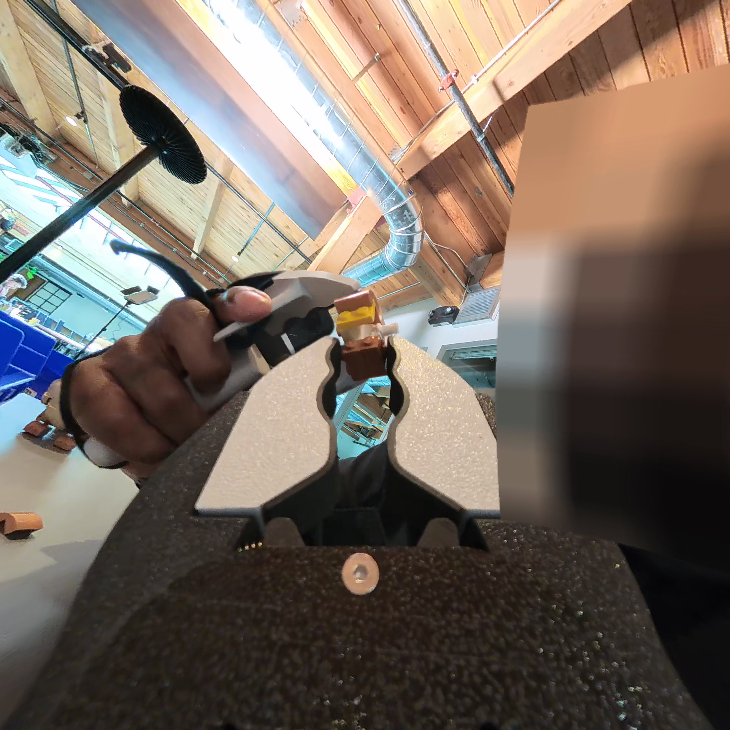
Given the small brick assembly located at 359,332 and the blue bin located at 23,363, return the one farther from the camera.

The blue bin

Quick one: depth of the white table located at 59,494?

Roughly 27.0 centimetres

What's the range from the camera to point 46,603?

Roughly 16.0 centimetres

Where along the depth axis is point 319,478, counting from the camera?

Roughly 6.9 centimetres

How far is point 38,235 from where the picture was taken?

Roughly 117.8 centimetres

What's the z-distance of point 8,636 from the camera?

Roughly 13.4 centimetres

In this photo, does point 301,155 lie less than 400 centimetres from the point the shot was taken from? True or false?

True

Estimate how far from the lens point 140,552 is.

Roughly 5.5 centimetres

